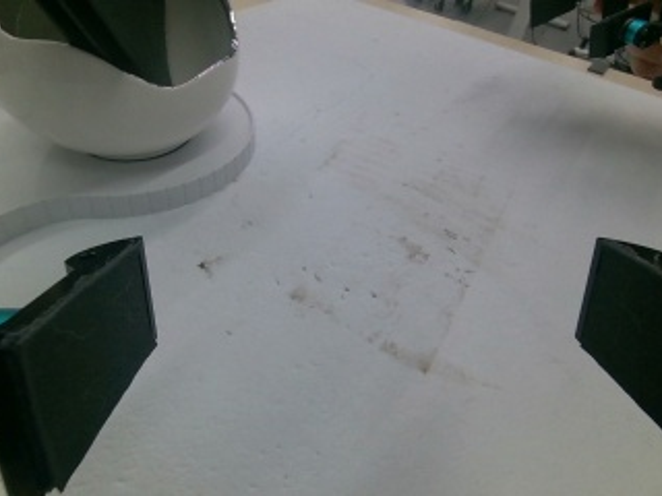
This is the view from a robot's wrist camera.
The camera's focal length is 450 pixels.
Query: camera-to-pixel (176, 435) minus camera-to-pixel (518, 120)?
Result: Depth difference is -25.5 cm.
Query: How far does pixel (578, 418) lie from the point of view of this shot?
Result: 19.4 cm.
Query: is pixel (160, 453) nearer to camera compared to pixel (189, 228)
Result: Yes
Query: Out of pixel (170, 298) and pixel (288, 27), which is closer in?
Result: Pixel (170, 298) is closest.
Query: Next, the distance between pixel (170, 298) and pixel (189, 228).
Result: Roughly 5.1 cm in a straight line.
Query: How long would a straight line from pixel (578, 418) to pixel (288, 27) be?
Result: About 50.3 cm apart.
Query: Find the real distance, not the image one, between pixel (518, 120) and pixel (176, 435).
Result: My estimate is 39.2 cm.
